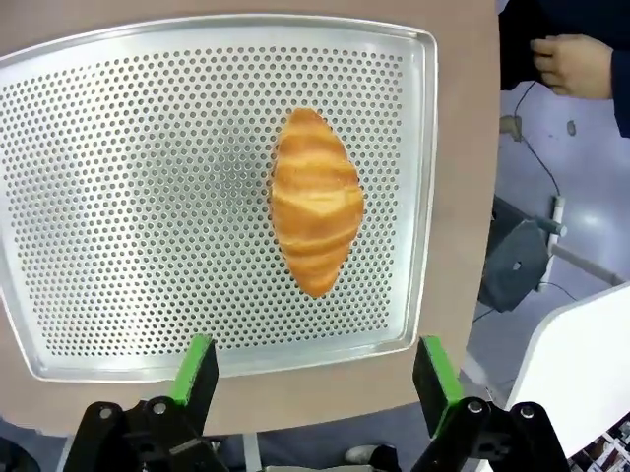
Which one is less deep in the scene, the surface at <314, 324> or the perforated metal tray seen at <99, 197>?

Should be the perforated metal tray seen at <99, 197>.

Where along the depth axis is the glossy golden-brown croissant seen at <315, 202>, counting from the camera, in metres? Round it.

Its depth is about 0.24 metres.

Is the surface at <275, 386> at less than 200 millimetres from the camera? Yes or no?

no

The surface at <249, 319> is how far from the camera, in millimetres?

Roughly 309 millimetres.

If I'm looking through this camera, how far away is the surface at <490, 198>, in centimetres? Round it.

About 33 centimetres from the camera.

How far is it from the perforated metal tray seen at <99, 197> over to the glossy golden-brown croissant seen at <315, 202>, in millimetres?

roughly 174 millimetres

